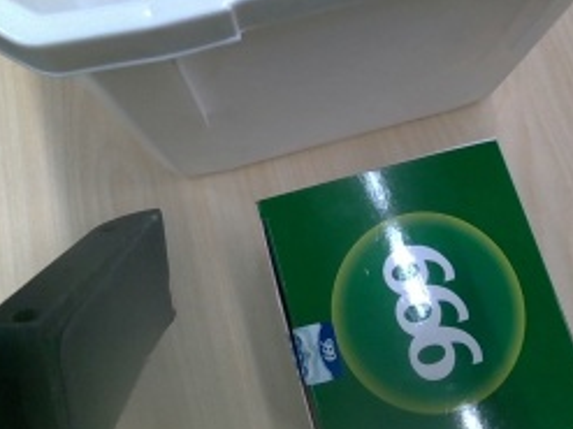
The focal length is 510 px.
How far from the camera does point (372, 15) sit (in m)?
0.128

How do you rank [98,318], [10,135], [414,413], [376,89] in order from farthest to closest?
[10,135]
[376,89]
[414,413]
[98,318]

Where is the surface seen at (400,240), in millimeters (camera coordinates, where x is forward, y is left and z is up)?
(142, -33, -7)

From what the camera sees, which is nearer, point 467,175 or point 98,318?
point 98,318

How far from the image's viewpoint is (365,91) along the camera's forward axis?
178 millimetres

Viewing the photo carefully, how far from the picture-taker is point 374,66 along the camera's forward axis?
16.0cm

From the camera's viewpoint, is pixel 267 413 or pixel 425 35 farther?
pixel 267 413

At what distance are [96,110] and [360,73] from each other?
134mm

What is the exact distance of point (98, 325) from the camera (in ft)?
0.243

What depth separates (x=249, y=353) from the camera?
0.212m

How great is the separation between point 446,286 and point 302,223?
0.145 feet

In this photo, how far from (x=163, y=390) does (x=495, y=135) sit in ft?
0.604

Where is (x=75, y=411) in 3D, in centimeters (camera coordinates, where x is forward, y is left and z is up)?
(6.9, 2.7, -2.6)

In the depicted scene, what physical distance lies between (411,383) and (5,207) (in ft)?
0.615

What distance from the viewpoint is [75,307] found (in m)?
0.069

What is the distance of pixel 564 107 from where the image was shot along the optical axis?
0.232 m

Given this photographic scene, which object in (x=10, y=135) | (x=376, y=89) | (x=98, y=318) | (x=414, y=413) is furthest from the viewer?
(x=10, y=135)

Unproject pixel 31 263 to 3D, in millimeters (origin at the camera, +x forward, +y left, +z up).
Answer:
(222, 106, -20)

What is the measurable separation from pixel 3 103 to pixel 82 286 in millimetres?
205

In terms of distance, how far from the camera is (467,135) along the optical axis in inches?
9.06

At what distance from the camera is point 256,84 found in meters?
0.150

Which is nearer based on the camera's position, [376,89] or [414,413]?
[414,413]

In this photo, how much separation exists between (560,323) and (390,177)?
63 mm
